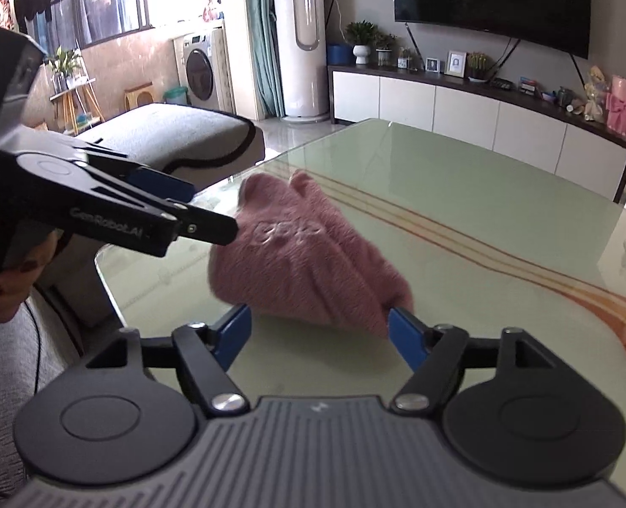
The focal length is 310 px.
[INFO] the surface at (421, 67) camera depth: 171 centimetres
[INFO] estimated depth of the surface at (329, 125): 212 centimetres
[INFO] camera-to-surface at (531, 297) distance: 26 centimetres
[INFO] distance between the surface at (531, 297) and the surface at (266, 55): 231 centimetres
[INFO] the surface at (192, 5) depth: 242 centimetres
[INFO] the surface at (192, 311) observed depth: 29 centimetres
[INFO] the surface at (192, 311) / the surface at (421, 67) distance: 207 centimetres
